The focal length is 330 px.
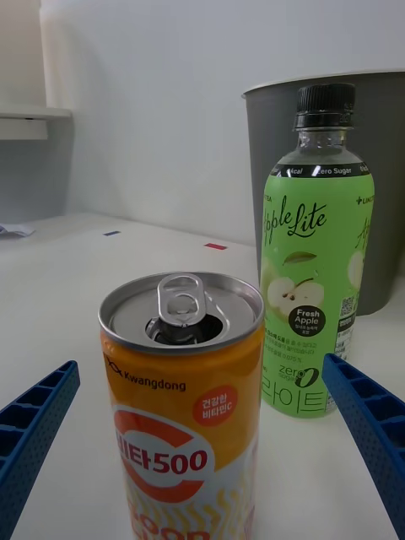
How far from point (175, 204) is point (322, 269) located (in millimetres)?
558

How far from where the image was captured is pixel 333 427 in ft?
0.721

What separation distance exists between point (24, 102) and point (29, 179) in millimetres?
353

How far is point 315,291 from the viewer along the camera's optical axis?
190mm

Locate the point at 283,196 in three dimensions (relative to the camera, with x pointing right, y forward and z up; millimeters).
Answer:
(45, 183, 41)

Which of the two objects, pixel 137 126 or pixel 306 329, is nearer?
pixel 306 329

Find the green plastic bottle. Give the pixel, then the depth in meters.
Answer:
(318, 270), 0.185 meters

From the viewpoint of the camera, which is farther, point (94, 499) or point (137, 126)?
point (137, 126)

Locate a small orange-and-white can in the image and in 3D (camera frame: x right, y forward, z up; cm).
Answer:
[183, 409], at (-0.5, 8.8, -3.7)

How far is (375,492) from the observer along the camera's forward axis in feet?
0.585

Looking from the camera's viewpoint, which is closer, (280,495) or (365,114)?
(280,495)

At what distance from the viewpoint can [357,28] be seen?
41.0 centimetres

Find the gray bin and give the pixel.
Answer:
(278, 151)

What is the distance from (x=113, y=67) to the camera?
711 millimetres

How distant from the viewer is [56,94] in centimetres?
86.8

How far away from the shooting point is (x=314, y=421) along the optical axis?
22.5cm

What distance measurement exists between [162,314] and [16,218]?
1370 mm

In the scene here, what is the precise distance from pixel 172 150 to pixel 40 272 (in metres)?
0.352

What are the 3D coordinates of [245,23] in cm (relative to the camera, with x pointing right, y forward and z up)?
(6.8, 49.9, 37.8)

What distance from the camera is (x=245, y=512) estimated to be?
0.407ft
